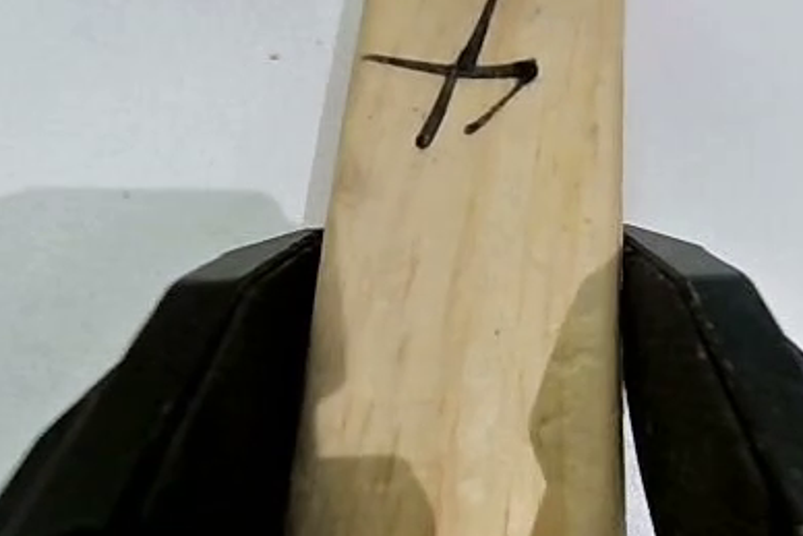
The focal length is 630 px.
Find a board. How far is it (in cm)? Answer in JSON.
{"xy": [458, 532], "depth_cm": 7.1}
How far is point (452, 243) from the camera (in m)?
0.084
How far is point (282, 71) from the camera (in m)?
0.104
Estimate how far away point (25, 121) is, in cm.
9.4
